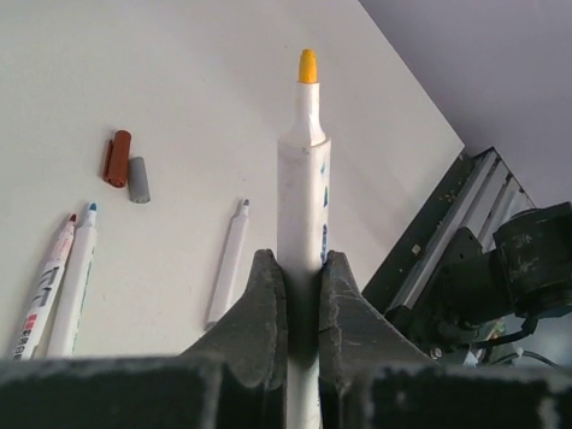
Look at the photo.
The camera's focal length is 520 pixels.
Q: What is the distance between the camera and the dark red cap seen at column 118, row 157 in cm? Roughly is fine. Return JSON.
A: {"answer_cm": 35}
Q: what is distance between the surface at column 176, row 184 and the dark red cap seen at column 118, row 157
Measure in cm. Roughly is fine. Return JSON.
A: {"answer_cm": 5}
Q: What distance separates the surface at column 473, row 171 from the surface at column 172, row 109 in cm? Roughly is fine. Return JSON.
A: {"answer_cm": 45}
